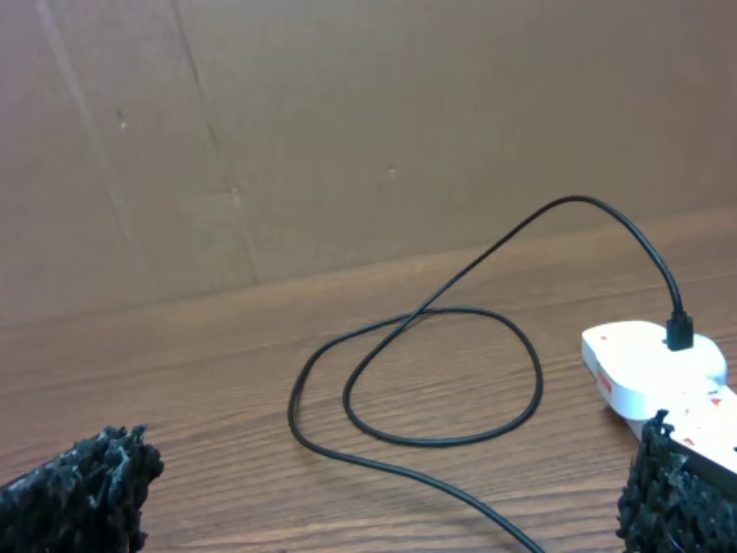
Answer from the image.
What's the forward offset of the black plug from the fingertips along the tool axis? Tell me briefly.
Approximately 182 mm.
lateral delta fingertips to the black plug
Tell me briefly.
170 mm to the right or so.
